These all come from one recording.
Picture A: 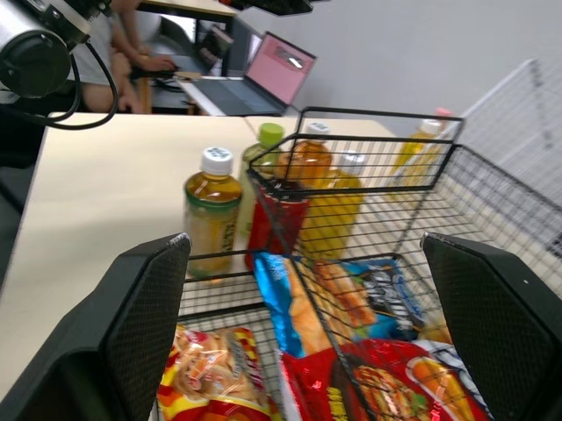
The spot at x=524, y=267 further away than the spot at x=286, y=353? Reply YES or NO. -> NO
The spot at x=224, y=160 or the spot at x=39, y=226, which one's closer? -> The spot at x=224, y=160
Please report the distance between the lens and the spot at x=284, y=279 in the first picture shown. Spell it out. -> Thirty-one centimetres
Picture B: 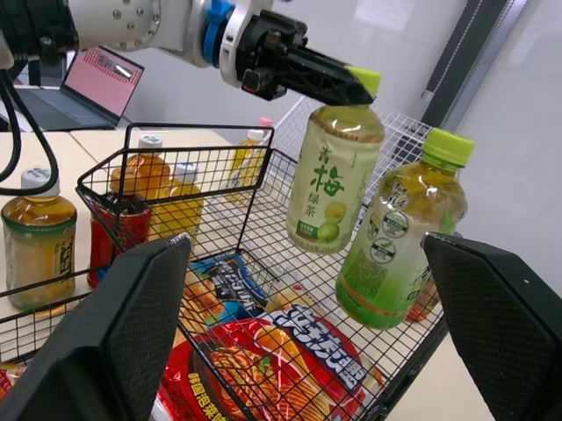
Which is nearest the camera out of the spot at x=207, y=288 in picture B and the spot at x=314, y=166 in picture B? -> The spot at x=314, y=166 in picture B
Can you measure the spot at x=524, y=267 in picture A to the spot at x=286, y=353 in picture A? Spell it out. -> Twenty-one centimetres
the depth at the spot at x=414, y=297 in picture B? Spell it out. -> Twenty-six centimetres
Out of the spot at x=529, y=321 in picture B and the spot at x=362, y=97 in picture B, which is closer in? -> The spot at x=529, y=321 in picture B
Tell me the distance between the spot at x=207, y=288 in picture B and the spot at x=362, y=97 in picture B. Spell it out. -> Twenty-three centimetres
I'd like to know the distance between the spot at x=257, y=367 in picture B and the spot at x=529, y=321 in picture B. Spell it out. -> Twenty-five centimetres
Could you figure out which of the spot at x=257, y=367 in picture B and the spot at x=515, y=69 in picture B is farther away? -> The spot at x=515, y=69 in picture B
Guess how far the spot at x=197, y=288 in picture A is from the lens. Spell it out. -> Thirty-seven centimetres
